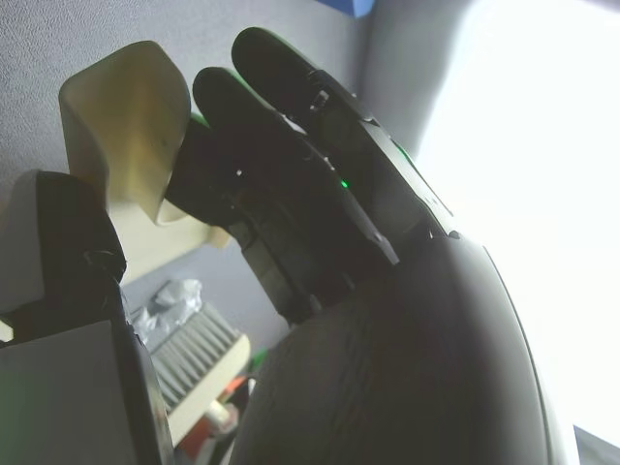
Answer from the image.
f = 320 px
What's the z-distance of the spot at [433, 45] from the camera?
280 millimeters
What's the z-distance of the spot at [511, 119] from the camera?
306 millimeters
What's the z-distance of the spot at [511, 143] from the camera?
324 millimeters
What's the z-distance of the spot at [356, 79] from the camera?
326 millimeters
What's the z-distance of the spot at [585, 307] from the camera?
427 millimeters
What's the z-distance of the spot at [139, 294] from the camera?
238 millimeters
